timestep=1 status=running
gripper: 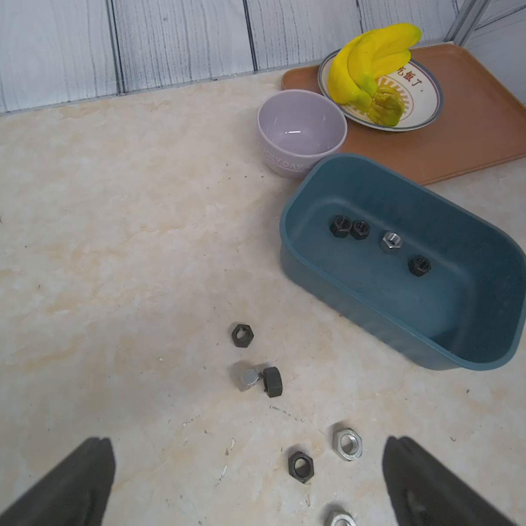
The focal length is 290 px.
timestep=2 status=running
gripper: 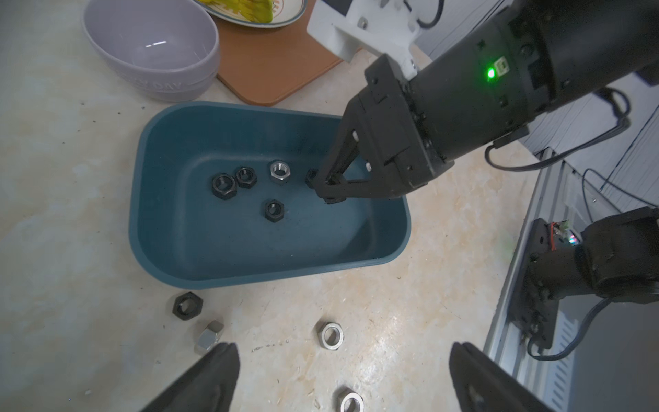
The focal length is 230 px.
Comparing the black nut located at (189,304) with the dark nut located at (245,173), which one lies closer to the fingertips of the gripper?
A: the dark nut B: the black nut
B: the black nut
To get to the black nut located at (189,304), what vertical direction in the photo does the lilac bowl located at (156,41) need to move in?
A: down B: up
A: down
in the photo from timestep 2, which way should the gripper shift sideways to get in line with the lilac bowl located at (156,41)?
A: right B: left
B: left
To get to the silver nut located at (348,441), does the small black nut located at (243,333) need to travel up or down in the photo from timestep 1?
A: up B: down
B: down
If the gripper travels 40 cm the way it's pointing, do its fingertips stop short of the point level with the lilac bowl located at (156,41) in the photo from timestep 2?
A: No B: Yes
A: No
